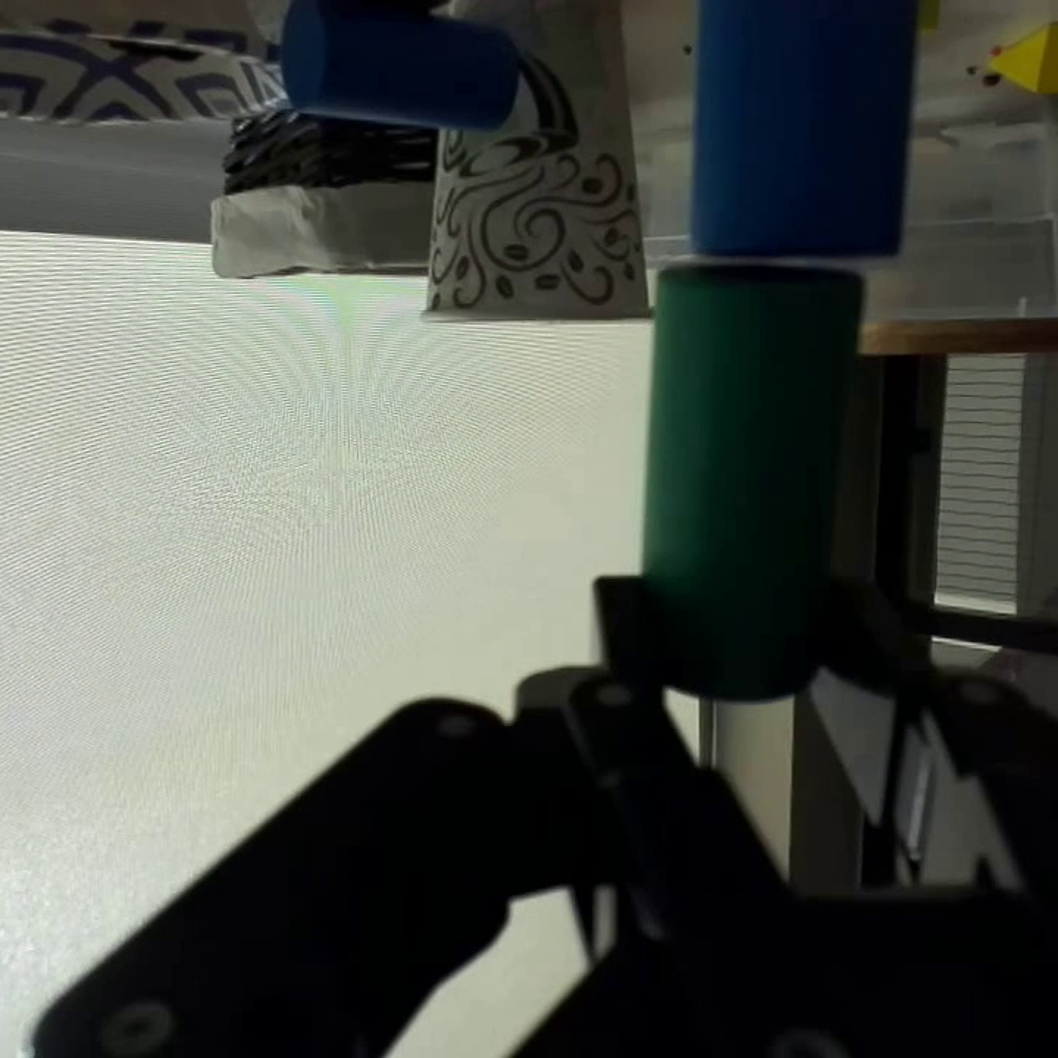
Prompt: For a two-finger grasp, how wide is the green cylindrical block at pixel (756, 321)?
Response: 2.5cm

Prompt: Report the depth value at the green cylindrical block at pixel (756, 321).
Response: 13.7cm

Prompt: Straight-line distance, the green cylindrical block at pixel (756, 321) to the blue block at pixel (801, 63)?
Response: 3.1cm

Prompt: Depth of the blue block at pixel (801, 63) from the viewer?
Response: 13.1cm

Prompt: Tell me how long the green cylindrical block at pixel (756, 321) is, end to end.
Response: 5.8cm

